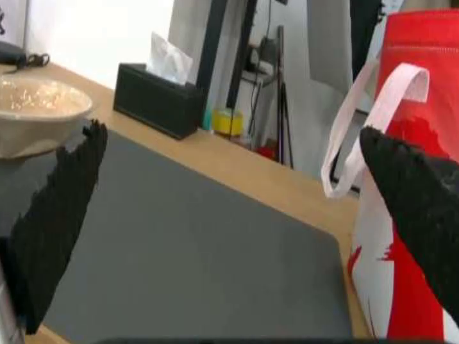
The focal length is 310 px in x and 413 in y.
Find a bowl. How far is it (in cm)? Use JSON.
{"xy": [14, 116], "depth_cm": 42.2}
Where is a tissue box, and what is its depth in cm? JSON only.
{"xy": [170, 107], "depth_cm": 75.8}
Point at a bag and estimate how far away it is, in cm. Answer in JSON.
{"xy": [447, 75], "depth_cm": 25.2}
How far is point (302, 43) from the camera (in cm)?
304.3
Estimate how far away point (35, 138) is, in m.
0.463
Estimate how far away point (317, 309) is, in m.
0.399
